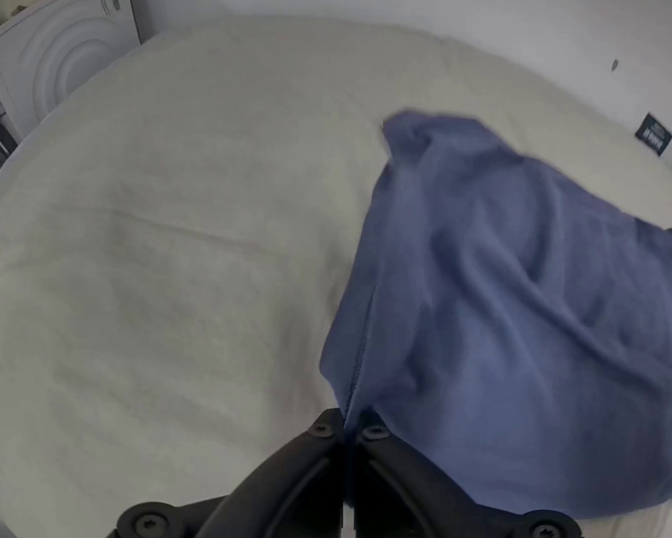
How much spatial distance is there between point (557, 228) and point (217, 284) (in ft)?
0.89

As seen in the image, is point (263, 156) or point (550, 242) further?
point (263, 156)

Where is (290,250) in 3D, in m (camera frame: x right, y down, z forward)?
(-0.030, -0.012, 0.187)

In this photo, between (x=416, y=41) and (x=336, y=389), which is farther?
(x=416, y=41)

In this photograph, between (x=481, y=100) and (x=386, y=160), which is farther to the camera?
(x=481, y=100)

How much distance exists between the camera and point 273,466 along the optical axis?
0.06 metres

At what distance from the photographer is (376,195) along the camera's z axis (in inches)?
8.34

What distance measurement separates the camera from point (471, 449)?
127mm

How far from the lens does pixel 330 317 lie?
166 millimetres

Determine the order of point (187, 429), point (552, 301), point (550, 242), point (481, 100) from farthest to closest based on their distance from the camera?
point (481, 100)
point (550, 242)
point (552, 301)
point (187, 429)

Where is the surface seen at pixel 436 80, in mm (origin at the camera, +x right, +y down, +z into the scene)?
(147, -290, 352)

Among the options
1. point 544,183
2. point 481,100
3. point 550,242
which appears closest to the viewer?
point 550,242

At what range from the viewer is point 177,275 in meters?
0.18

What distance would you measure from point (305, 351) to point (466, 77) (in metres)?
0.51

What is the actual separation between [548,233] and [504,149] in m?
0.11

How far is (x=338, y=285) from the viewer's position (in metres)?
0.17

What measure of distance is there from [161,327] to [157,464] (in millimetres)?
85

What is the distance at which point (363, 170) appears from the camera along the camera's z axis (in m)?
0.23

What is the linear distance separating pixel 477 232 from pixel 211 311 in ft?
0.60

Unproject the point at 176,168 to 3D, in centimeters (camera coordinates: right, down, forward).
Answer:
(-14.8, -9.4, 22.7)

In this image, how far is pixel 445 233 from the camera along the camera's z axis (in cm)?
18.6

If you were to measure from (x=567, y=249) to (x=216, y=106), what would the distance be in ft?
1.29

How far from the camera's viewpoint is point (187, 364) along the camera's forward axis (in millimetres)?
148
